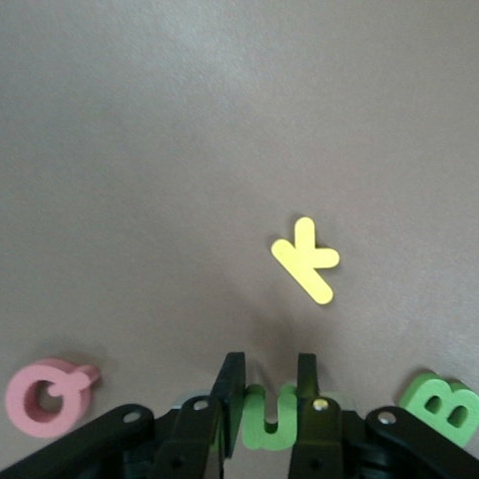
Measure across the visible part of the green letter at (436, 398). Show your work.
Physical size ≈ 3.3 cm
Edge pixels: (412, 382), (477, 426)
Apparent size = √((477 - 412)² + (426 - 382)²) = 78 px
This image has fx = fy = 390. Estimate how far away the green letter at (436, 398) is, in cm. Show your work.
Depth = focal length · physical size / apparent size = 390 · 3.3 / 78 = 16.5 cm
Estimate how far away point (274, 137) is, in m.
0.17
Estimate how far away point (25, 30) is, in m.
0.17
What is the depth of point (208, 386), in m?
0.17
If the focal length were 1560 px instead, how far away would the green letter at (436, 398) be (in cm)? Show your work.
Depth = focal length · physical size / apparent size = 1560 · 3.3 / 78 = 66.0 cm
